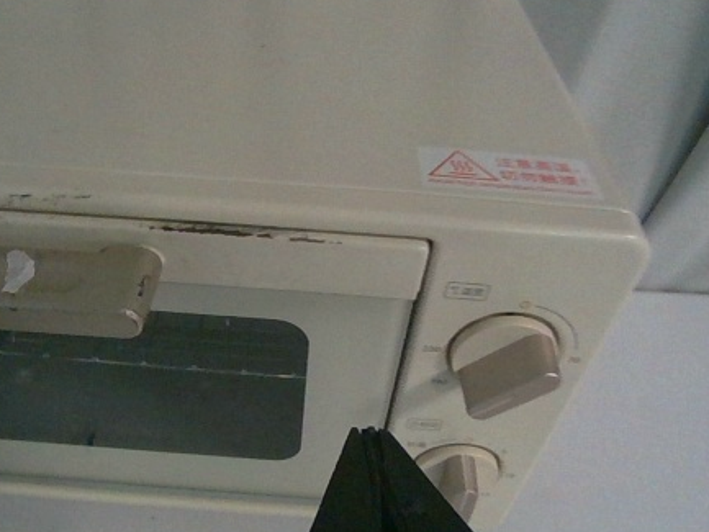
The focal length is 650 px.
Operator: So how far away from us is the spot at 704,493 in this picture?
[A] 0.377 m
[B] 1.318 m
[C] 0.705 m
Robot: A
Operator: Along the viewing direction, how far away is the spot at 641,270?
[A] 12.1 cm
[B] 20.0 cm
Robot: B
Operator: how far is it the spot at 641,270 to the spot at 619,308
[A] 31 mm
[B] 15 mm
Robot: B
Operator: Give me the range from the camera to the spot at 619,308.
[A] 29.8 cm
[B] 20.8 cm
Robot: B
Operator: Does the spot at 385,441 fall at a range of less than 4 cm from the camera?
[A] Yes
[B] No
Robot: B
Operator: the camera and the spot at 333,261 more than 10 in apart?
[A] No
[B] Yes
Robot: A
